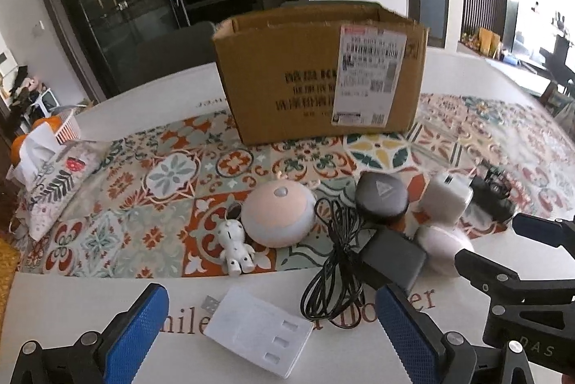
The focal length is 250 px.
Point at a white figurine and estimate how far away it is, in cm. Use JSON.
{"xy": [239, 254], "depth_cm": 21.4}
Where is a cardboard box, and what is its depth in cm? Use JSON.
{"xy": [278, 58], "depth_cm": 22.1}
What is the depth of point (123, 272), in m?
0.242
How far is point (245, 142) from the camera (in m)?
0.315
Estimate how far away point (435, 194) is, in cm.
19.8
